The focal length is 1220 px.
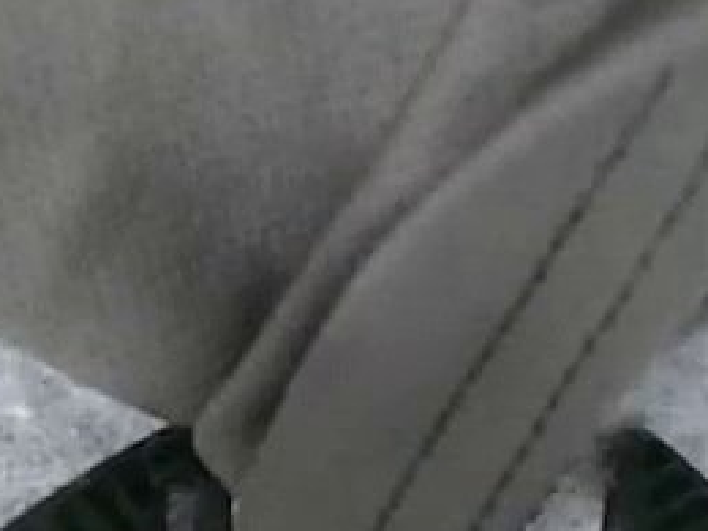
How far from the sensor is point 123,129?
10.7cm

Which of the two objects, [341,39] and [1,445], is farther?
[1,445]

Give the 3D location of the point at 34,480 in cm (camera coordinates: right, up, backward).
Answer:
(-3.4, -2.3, -12.8)

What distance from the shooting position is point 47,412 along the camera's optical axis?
0.124 meters

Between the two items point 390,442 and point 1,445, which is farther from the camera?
point 1,445

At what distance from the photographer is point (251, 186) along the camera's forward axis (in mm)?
109

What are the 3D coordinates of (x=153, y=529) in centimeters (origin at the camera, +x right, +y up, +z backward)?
(-1.8, -2.4, -11.2)

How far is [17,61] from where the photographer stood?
0.104 m

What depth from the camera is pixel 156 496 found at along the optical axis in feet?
0.371

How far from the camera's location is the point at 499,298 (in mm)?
98

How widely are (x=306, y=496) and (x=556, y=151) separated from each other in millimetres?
39

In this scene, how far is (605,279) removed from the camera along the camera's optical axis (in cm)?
9.6

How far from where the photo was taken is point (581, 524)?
126mm

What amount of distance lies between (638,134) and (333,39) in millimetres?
27

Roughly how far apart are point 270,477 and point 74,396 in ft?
0.082

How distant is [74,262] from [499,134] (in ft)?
0.138

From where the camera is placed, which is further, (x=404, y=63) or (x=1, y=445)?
(x=1, y=445)

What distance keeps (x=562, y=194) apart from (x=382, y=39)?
0.067ft

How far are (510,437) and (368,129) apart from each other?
0.094 feet

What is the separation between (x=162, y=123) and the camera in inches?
4.19

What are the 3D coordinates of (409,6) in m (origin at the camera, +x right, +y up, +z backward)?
(0.005, 0.021, -0.099)
